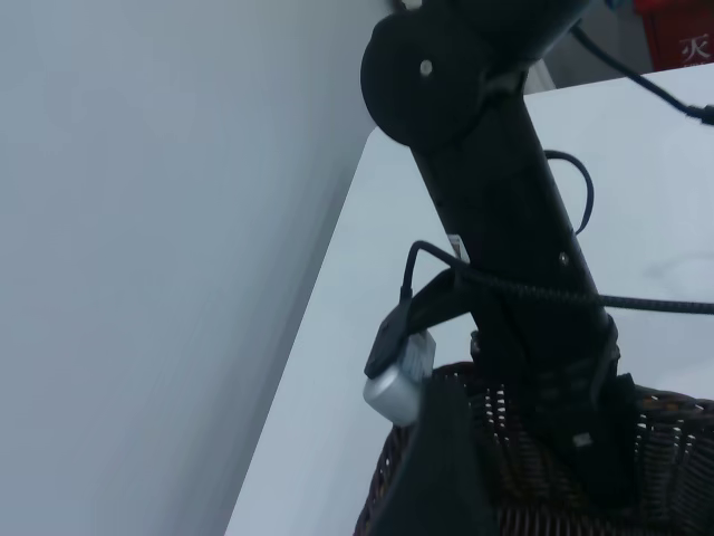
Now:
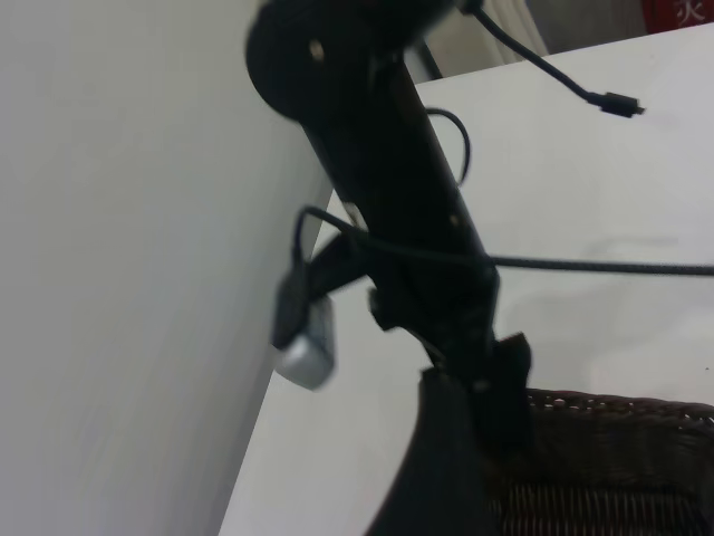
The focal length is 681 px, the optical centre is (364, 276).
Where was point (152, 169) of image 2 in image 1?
[162, 192]
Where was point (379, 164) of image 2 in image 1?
moved
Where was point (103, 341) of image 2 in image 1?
[107, 362]
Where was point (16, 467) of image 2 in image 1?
[15, 487]
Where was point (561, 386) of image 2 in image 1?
hidden
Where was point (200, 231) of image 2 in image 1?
[207, 255]
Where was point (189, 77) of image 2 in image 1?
[201, 104]
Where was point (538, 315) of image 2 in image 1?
hidden
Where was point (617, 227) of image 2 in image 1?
[621, 262]
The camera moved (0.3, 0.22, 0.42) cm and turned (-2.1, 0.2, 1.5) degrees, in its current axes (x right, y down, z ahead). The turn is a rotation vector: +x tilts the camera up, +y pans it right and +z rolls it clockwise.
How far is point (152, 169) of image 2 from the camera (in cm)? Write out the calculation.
Same point in image 1: (162, 192)
Lens distortion: small
With the camera's turn undone = (162, 192) rotated by (2.1, -0.2, -1.5) degrees = (156, 172)
Shift in x = 156 − 152 = 4 px, too small to triangulate
Depth ≈ 73.4 cm
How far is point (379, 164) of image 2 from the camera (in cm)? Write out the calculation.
Same point in image 1: it moved, so can't triangulate
Depth ≈ 31.7 cm
